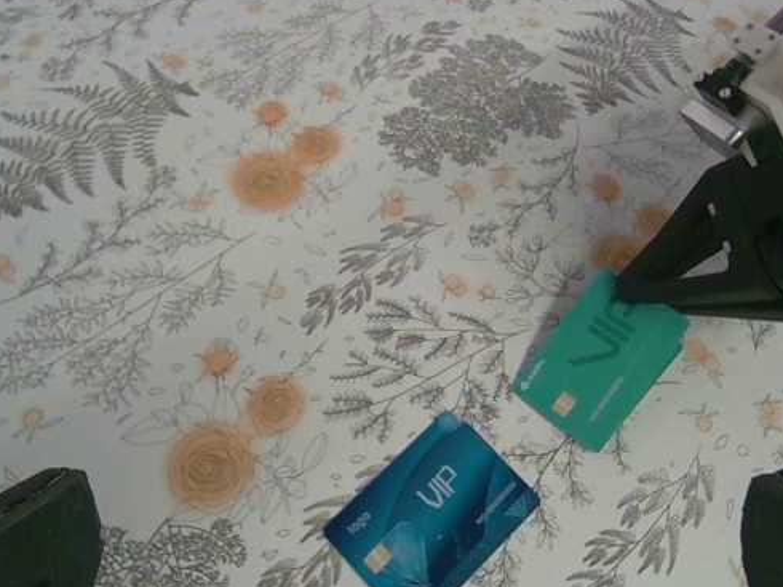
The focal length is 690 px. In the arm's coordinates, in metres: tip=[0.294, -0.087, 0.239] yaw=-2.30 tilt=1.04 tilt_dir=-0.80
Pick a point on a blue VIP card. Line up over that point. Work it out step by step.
Blue VIP card: at (441, 507)
Going straight down, the gripper lands: below the picture
Error right in the picture ≈ 0.034 m
Error up in the picture ≈ 0.060 m
Picture right, in the arm's axes = (cos(yaw), sin(yaw)) = (cos(-2.30), sin(-2.30)) = (-0.666, -0.746)
Picture up, in the arm's axes = (-sin(yaw), cos(yaw)) = (0.746, -0.666)
Move = error right × picture right + error up × picture up = 0.034 × (-0.666, -0.746) + 0.060 × (0.746, -0.666) = (0.022, -0.065) m
Target = tip + move = (0.294, -0.087) + (0.022, -0.065) = (0.316, -0.152) m
Distance to move = √(0.022² + (-0.065)²) = 0.069 m
Lined up already (within 0.02 m)? 0.069 ≥ 0.02, so no
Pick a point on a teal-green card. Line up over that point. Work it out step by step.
Teal-green card: at (587, 379)
Going straight down, the gripper lands: below the picture
Error right in the picture ≈ 0.110 m
Error up in the picture ≈ 0.124 m
Picture right, in the arm's axes = (cos(yaw), sin(yaw)) = (cos(-2.30), sin(-2.30)) = (-0.666, -0.746)
Picture up, in the arm's axes = (-sin(yaw), cos(yaw)) = (0.746, -0.666)
Move = error right × picture right + error up × picture up = 0.110 × (-0.666, -0.746) + 0.124 × (0.746, -0.666) = (0.019, -0.165) m
Target = tip + move = (0.294, -0.087) + (0.019, -0.165) = (0.313, -0.252) m
Distance to move = √(0.019² + (-0.165)²) = 0.166 m
Lined up already (within 0.02 m)? 0.166 ≥ 0.02, so no
